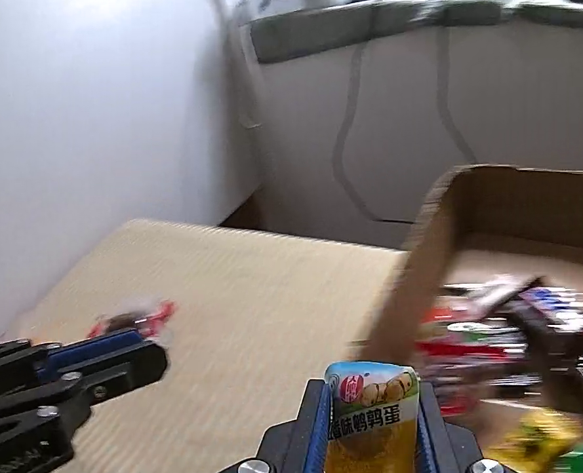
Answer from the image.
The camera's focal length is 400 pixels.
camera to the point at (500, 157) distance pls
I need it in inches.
20.3 in.
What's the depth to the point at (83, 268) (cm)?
45.8 cm.
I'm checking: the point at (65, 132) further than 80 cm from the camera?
Nope.
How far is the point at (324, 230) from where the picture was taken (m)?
0.763 m.
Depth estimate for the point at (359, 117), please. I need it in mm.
600 mm.
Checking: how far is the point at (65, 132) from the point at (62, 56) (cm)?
10.2 cm.
